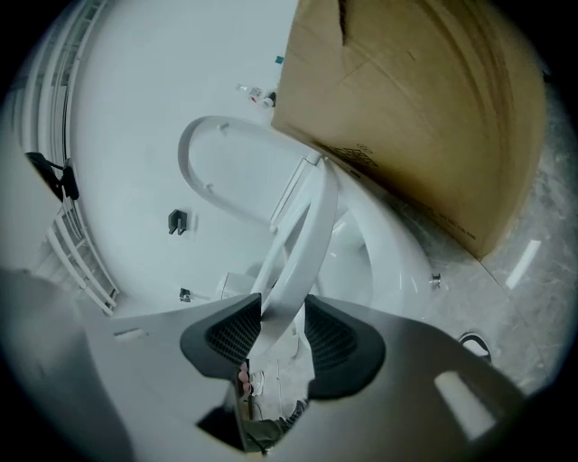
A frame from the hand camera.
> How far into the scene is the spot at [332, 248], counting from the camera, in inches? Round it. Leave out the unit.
21
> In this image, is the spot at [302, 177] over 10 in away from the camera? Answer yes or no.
yes
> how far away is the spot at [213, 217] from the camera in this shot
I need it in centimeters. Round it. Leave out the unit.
90
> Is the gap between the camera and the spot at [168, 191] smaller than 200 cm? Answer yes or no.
yes
